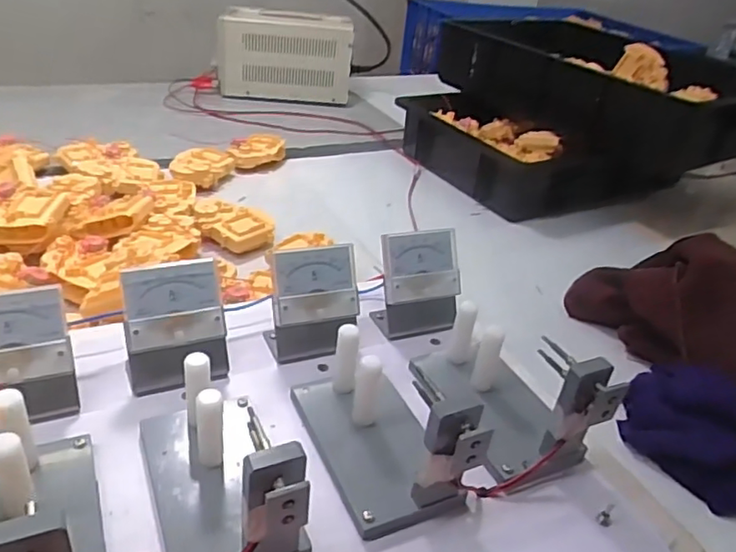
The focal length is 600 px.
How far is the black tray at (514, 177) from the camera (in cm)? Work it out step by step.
Opposite edges: (396, 101), (649, 192)
True span ≈ 42.9 cm
Span in pixels = √((649 − 396)² + (192 − 101)²) = 269 px
Depth = focal length × true span / span in pixels = 600 × 42.9 / 269 = 95.7 cm
